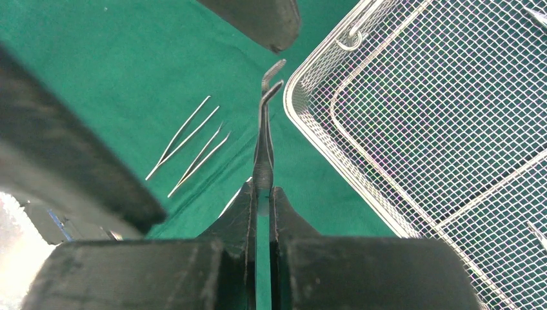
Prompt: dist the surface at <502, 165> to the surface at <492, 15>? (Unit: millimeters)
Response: 122mm

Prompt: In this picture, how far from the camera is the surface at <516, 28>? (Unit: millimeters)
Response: 220mm

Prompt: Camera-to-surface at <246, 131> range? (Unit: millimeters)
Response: 304mm

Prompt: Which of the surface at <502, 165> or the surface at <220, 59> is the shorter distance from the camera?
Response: The surface at <502, 165>

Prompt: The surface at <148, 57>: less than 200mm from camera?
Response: No

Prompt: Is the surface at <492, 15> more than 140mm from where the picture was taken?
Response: Yes

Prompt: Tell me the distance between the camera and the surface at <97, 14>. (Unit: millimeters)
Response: 356mm

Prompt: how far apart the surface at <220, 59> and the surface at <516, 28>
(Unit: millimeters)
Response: 266mm

